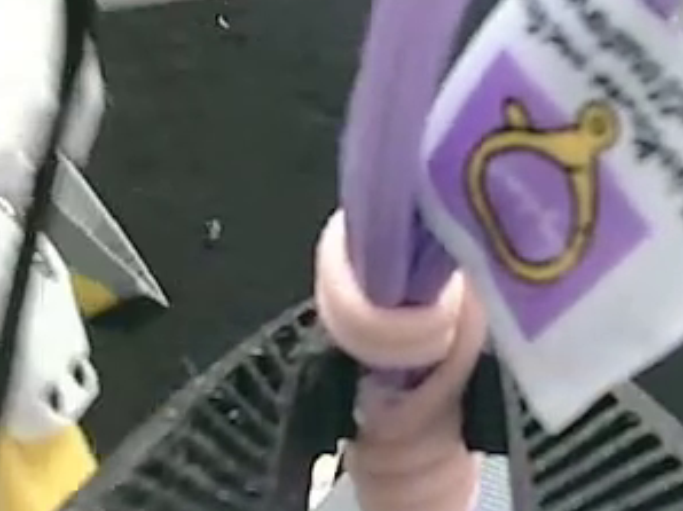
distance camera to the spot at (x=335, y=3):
19.4 in
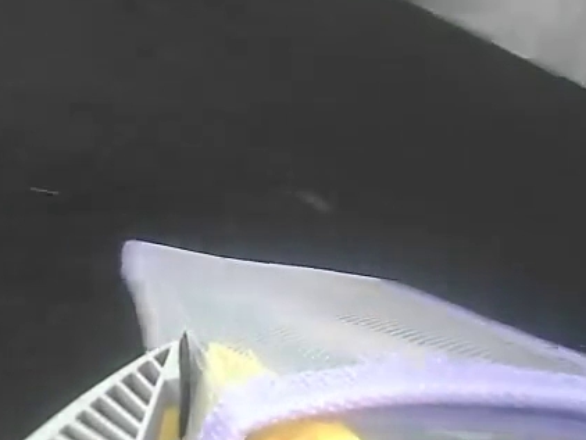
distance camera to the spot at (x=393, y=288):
12.5 in
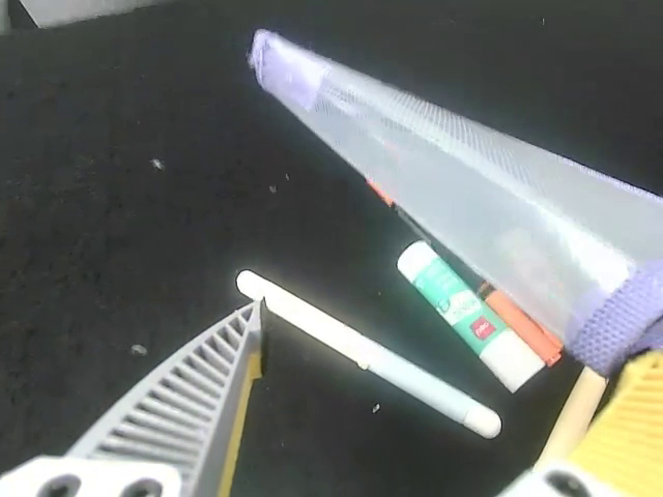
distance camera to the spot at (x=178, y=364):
4.2 in
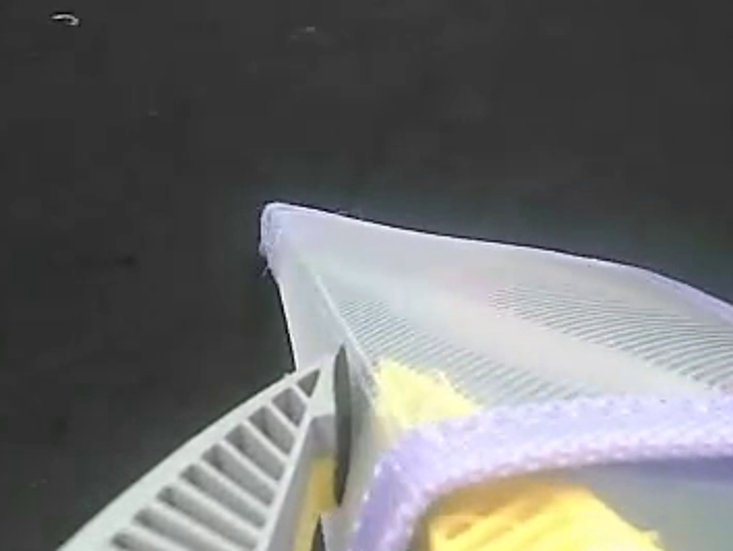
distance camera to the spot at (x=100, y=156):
12.9 in
